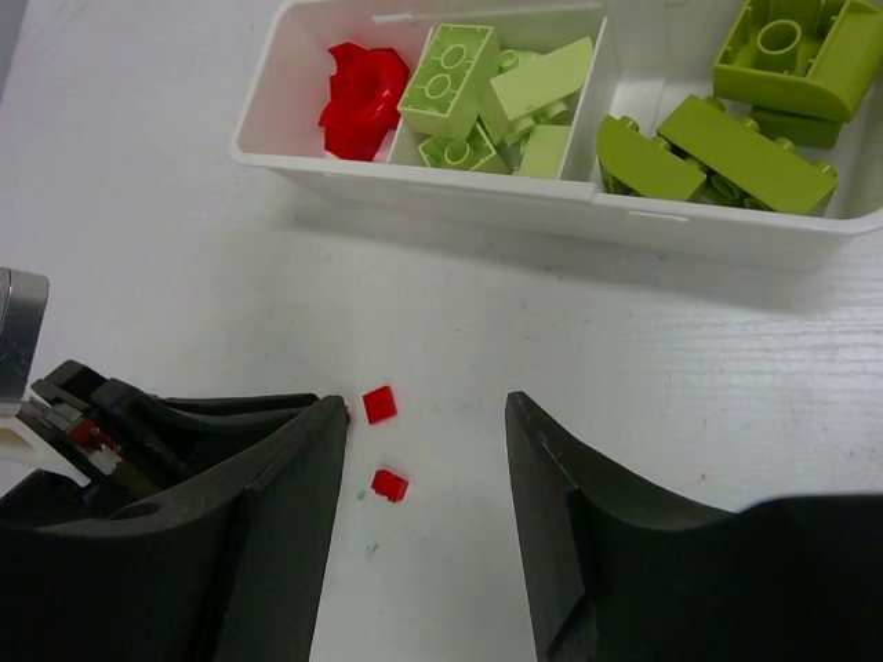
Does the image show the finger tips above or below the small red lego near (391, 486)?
The finger tips appear above the small red lego near (391, 486) in the image.
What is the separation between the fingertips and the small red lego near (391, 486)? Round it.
It measures 0.14 meters.
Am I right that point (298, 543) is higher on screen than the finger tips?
No.
